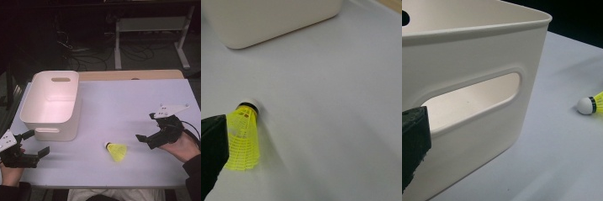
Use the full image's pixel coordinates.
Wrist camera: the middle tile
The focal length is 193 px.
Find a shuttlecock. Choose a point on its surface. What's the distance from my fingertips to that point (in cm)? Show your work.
Where the fingertips would meet: at (317, 117), depth ≈ 11.2 cm
Shuttlecock: at (243, 136), depth ≈ 21.2 cm
Forward = object depth - fingertip depth = 21.2 - 11.2 = 10.0 cm
Right of the fingertips ≈ -7.3 cm
Down from the fingertips ≈ 2.7 cm
Straight-line distance = √(forward² + right² + down²) = √(10.0² + (-7.3)² + 2.7²) = 12.7 cm
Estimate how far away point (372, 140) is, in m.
0.224
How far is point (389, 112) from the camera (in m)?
0.249
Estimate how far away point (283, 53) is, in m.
0.319
